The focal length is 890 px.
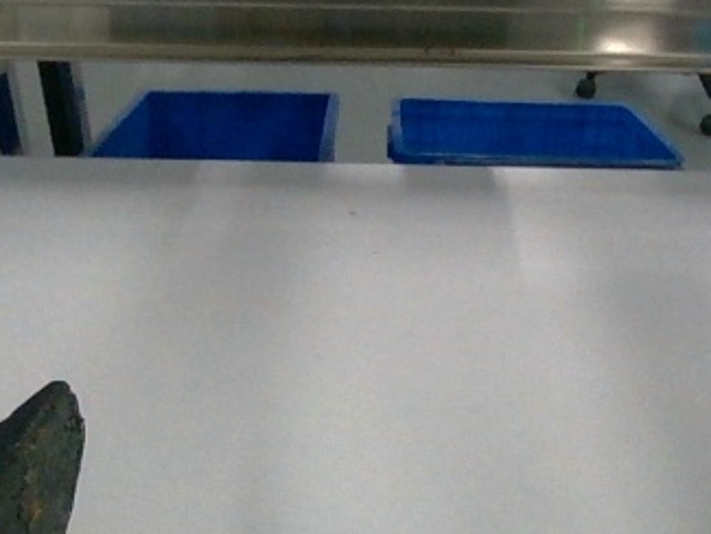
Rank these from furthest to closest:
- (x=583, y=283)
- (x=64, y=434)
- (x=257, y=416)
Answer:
(x=583, y=283), (x=257, y=416), (x=64, y=434)

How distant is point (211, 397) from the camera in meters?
0.389

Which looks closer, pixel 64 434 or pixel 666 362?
pixel 64 434

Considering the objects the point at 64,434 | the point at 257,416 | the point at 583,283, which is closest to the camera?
the point at 64,434

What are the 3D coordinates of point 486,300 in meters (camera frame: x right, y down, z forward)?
(0.066, 0.017, 0.447)

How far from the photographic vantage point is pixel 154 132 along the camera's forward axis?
4.864ft

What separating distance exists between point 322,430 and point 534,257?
0.171 meters

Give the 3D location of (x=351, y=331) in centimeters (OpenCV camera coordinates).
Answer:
(-0.2, 3.1, 42.7)

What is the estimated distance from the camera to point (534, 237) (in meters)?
0.498

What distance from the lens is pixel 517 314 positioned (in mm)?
439

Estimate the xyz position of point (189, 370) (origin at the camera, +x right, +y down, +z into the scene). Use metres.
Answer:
(-0.074, 0.046, 0.403)

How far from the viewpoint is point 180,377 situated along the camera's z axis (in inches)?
15.74

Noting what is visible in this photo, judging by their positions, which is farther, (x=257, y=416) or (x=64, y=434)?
(x=257, y=416)

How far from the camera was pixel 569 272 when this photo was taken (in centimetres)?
46.9

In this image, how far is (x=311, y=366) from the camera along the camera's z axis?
0.406 meters

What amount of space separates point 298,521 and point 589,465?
0.117 m

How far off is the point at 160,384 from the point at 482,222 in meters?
0.211

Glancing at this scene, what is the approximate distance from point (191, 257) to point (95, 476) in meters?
0.153

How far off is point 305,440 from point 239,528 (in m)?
0.049

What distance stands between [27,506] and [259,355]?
325 mm

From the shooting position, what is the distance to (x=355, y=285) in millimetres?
457

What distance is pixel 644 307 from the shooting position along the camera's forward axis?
0.445 meters
